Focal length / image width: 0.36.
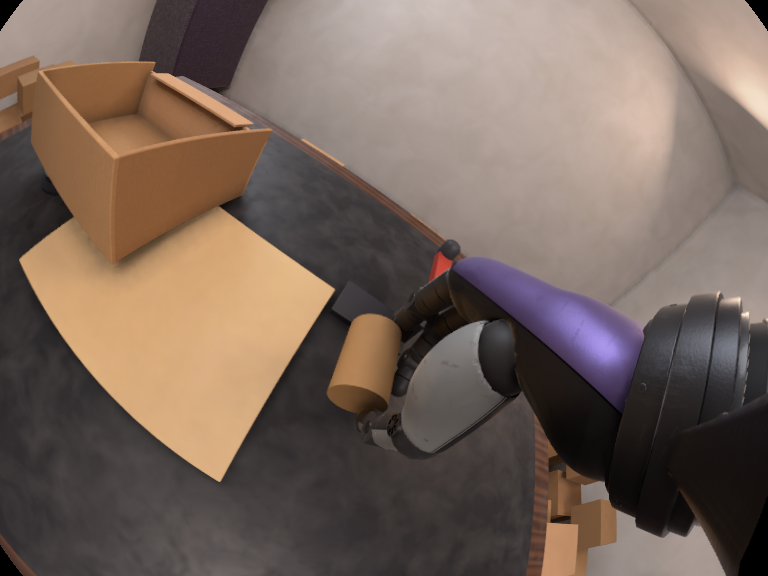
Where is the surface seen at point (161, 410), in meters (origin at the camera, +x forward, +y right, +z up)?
(0.186, -0.211, -0.116)

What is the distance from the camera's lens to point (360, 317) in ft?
0.99

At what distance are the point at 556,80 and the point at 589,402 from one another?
8.163 ft

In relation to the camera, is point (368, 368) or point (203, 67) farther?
point (203, 67)

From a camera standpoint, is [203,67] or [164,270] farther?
[203,67]

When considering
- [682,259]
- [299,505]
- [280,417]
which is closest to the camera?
[299,505]

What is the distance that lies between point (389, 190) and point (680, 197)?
2.97 m

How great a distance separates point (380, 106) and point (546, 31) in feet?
5.08

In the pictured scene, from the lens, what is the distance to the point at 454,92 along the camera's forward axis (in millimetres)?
1761

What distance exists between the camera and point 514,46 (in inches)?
54.33

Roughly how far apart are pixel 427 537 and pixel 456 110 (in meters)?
2.41

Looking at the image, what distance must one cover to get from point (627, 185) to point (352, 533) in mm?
2896

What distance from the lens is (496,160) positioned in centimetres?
200.3

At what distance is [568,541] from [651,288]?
2584mm

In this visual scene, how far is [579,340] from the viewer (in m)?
0.08

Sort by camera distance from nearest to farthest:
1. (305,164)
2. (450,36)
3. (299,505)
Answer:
(299,505) → (305,164) → (450,36)

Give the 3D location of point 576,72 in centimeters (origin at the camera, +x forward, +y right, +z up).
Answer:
(132.7, 149.7, 167.6)

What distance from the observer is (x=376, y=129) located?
83.10 inches

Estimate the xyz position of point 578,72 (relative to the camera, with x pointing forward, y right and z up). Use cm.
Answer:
(132.0, 151.5, 167.8)

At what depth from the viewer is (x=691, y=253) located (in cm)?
153.1

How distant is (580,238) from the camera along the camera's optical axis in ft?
7.02

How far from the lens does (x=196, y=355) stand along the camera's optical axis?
0.788 ft

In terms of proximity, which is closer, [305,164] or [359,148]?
[305,164]
